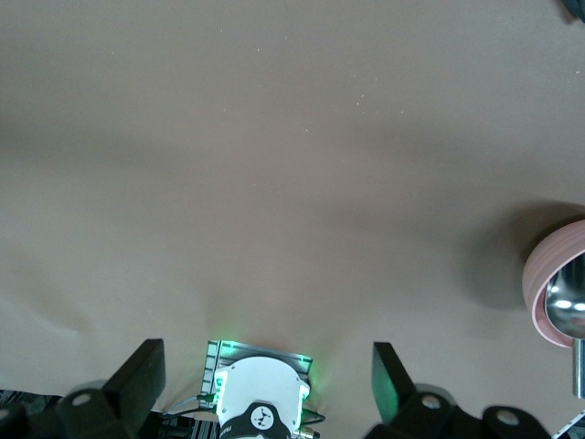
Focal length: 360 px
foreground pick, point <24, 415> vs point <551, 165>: point <24, 415>
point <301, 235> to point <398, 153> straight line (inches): 7.0
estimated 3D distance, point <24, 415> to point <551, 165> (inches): 22.0
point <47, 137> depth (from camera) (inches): 18.2
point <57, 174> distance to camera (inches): 19.3
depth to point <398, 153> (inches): 18.0
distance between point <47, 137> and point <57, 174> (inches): 2.1
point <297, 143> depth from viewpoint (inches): 17.9
